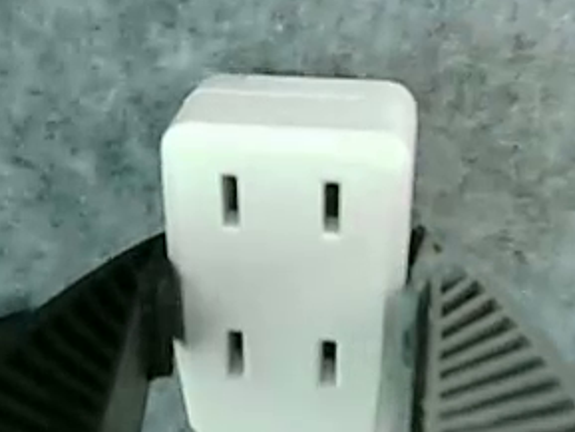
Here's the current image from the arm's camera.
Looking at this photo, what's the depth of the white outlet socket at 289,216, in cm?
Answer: ~11.0 cm.
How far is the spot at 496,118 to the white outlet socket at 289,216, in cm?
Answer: ~3.3 cm.
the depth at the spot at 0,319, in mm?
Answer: ~134 mm.
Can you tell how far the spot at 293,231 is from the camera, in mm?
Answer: ~111 mm.
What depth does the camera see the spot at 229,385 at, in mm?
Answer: ~128 mm.
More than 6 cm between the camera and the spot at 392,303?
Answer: Yes.
